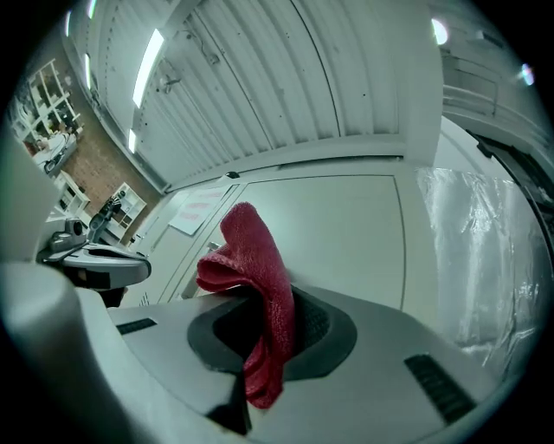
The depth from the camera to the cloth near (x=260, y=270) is 7.4 cm.
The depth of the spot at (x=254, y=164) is 142.8 cm.
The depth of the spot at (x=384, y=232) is 10.2 cm.
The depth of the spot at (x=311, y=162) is 111.6 cm.
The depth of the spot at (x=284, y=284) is 7.5 cm.
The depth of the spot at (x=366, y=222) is 11.7 cm.
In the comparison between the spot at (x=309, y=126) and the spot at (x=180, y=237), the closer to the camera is the spot at (x=180, y=237).
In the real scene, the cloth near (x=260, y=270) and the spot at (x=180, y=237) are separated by 27.9 cm, point to point.
